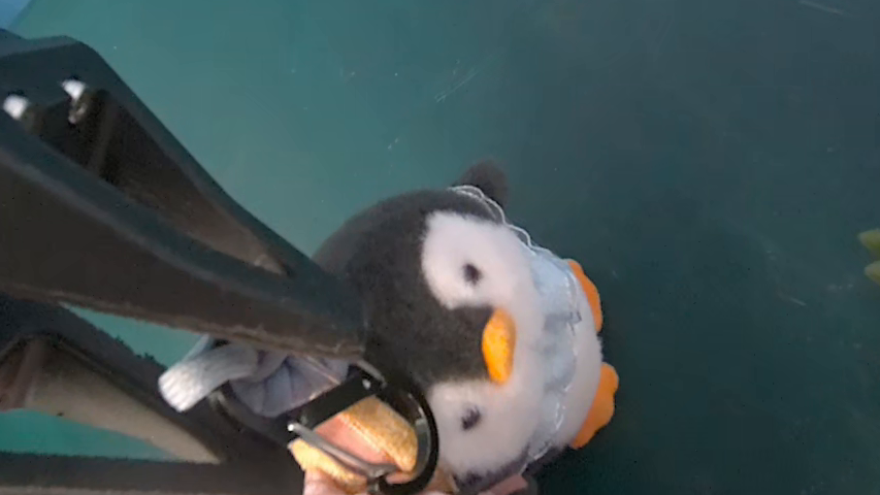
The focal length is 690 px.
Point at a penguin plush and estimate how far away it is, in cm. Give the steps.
Location: (484, 312)
Opposite edges: (409, 193), (557, 452)
Apparent size = √((557 − 409)² + (452 − 193)²) = 298 px
Physical size ≈ 6.8 cm
Distance = focal length × physical size ÷ apparent size = 690 × 6.8 ÷ 298 = 15.7 cm
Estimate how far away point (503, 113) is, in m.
0.275
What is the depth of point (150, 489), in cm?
10.5
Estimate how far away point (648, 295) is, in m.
0.224
